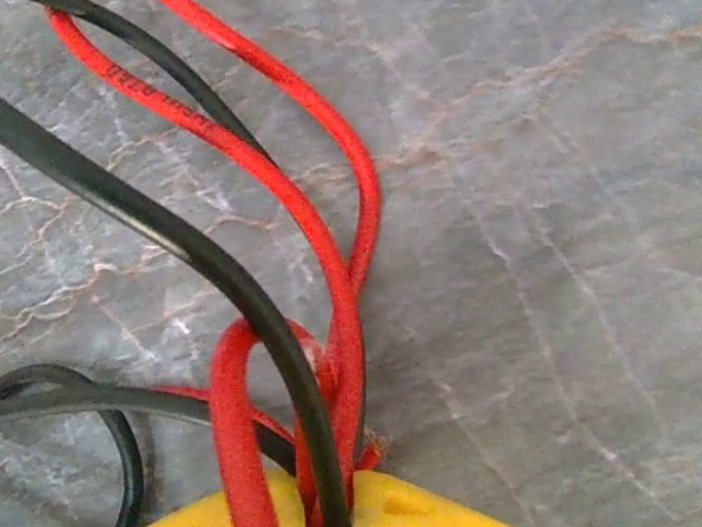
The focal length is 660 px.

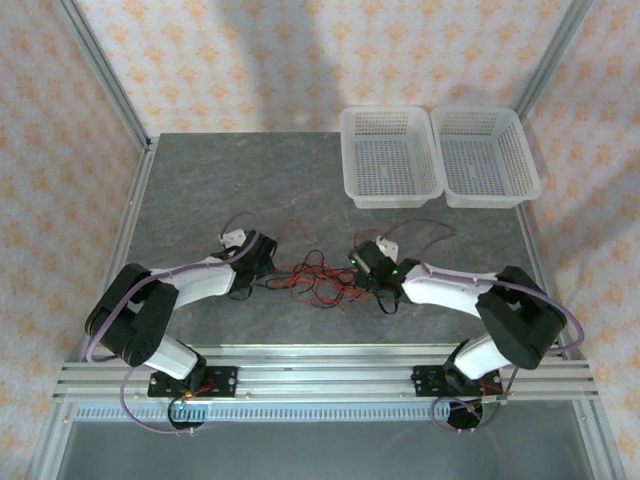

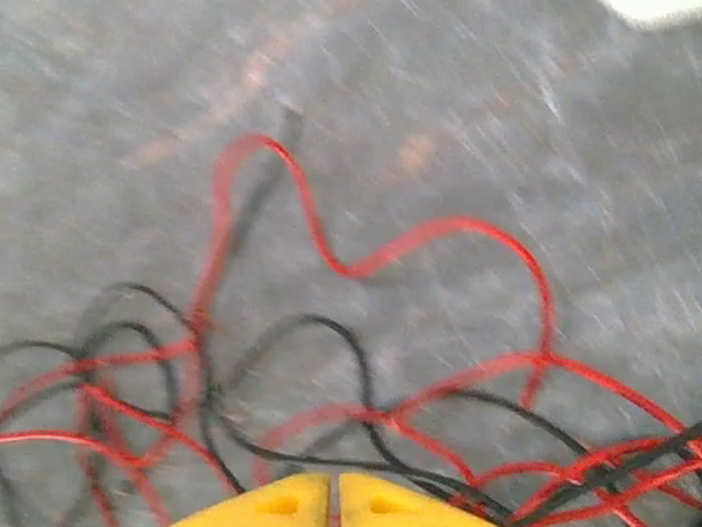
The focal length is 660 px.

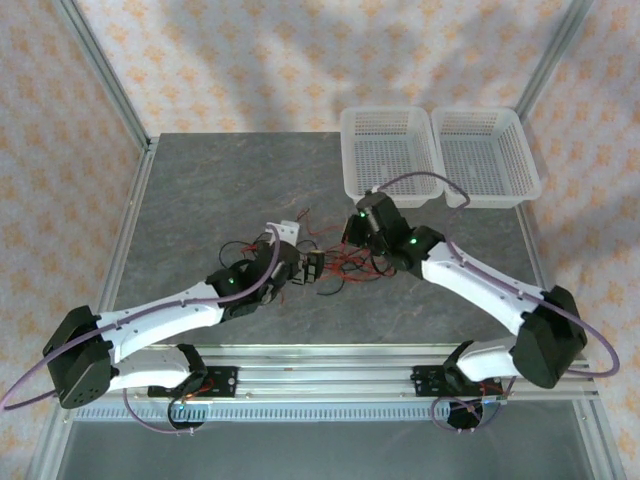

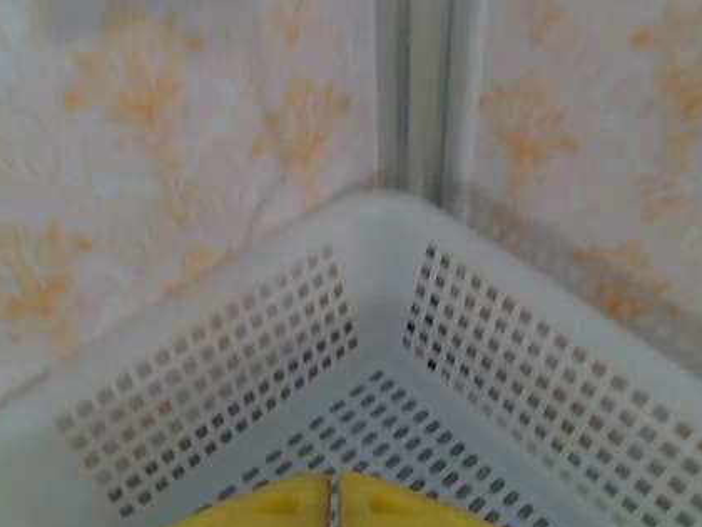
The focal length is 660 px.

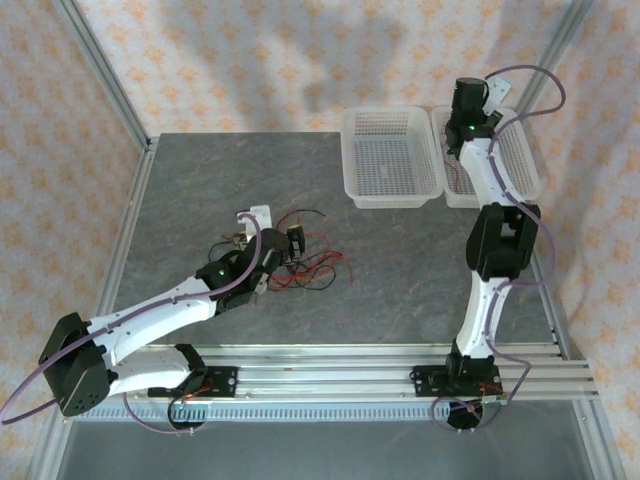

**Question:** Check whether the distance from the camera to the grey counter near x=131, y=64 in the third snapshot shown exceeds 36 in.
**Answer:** no

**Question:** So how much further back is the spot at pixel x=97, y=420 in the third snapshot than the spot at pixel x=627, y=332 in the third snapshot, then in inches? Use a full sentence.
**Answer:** The camera's distance to the spot at pixel x=97, y=420 in the third snapshot is greater than its distance to the spot at pixel x=627, y=332 in the third snapshot by 4.4 in.

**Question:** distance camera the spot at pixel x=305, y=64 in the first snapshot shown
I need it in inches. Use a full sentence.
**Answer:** By my estimate, the spot at pixel x=305, y=64 in the first snapshot shown is 4.4 in from the camera.

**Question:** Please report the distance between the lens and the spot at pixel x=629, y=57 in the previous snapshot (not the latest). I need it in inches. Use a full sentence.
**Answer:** The range from the camera to the spot at pixel x=629, y=57 in the previous snapshot (not the latest) is 10.3 in.

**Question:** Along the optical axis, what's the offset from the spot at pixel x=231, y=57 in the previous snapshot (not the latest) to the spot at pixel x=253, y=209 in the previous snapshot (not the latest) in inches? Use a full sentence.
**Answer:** The front-to-back separation from the spot at pixel x=231, y=57 in the previous snapshot (not the latest) back to the spot at pixel x=253, y=209 in the previous snapshot (not the latest) is 2.4 in.

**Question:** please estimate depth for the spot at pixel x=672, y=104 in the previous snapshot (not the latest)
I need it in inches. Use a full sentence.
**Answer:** Relative to the camera, the spot at pixel x=672, y=104 in the previous snapshot (not the latest) sits at a depth of 10.2 in.

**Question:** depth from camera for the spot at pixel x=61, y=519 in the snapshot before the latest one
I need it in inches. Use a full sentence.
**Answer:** Measured from the camera, the spot at pixel x=61, y=519 in the snapshot before the latest one is 11.7 in away.

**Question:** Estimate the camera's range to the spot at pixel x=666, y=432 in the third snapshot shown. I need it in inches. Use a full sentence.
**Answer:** The image puts the spot at pixel x=666, y=432 in the third snapshot shown at a depth of 8.8 in.

